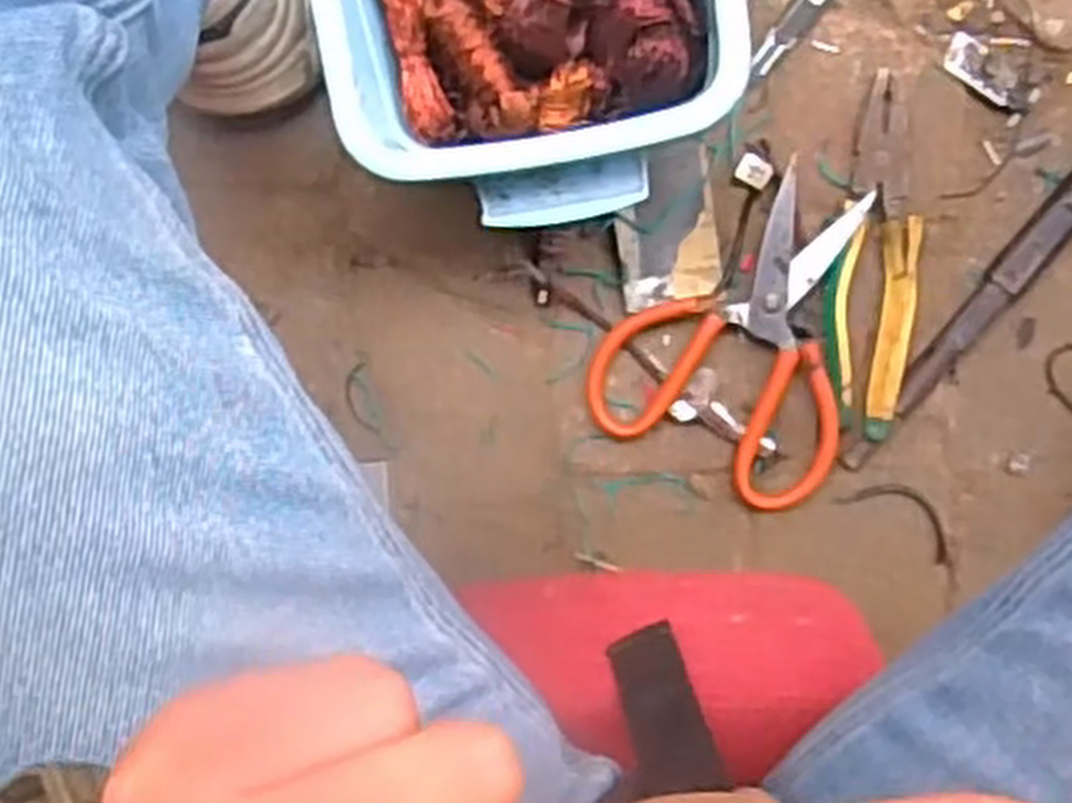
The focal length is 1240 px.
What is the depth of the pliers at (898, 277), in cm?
69.1
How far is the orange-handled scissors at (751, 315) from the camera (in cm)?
70.6
